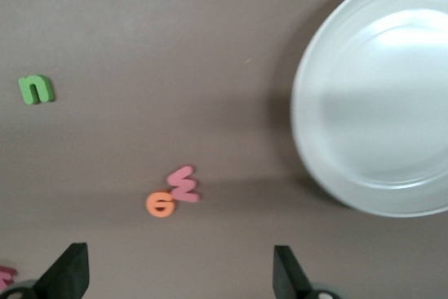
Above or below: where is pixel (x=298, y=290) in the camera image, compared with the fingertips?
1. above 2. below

2. below

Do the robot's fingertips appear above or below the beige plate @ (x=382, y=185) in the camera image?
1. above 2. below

2. below

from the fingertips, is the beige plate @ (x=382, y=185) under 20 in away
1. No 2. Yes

2. Yes

